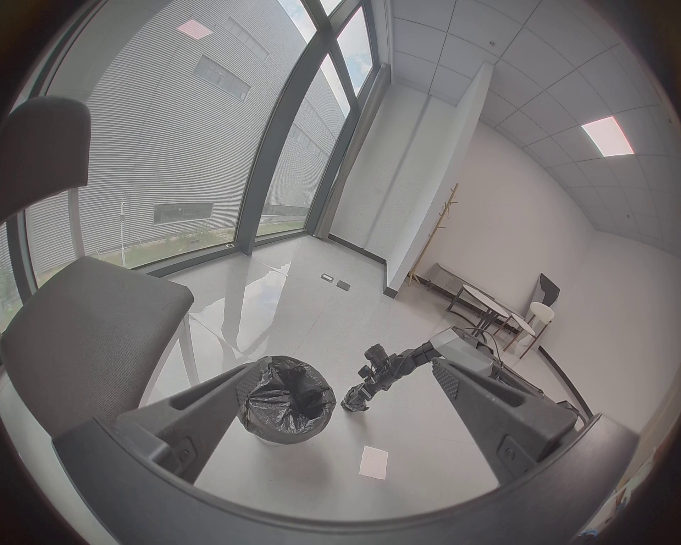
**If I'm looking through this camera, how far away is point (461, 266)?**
about 2.72 meters

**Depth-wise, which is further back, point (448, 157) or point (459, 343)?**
point (448, 157)

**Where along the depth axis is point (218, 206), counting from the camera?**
about 1.14 meters

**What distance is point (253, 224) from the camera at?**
about 1.40 meters

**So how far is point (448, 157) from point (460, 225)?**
about 1.38 meters

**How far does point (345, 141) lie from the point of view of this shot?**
about 2.31 meters

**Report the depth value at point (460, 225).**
about 2.54 meters

